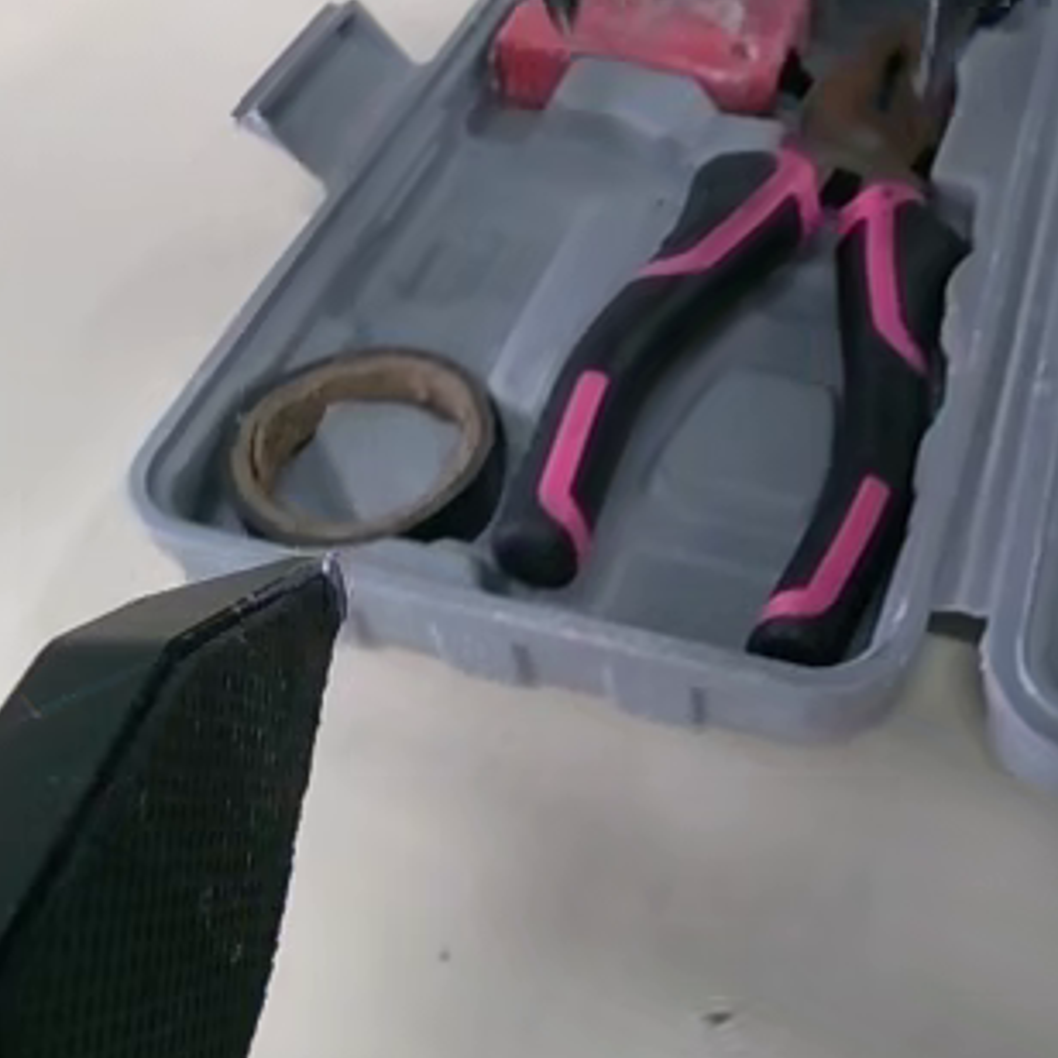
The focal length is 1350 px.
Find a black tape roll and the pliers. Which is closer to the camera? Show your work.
Black tape roll: at (279, 417), depth ≈ 21.9 cm
Pliers: at (853, 159), depth ≈ 25.5 cm
Comparison: 21.9 < 25.5
Closer: black tape roll
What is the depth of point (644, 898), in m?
0.174
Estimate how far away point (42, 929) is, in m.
0.059
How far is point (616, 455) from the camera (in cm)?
21.4
